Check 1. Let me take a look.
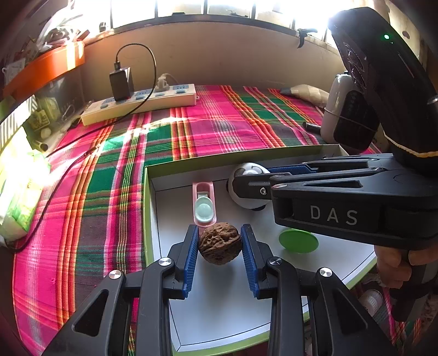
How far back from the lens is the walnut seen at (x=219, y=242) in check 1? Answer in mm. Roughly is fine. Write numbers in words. one hundred four millimetres
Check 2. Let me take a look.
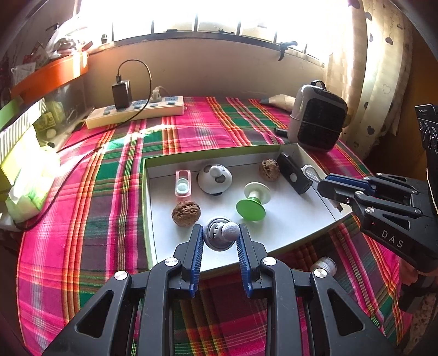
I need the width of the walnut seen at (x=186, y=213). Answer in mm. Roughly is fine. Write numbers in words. twenty-seven millimetres
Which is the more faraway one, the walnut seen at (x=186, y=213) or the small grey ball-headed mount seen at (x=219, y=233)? the walnut
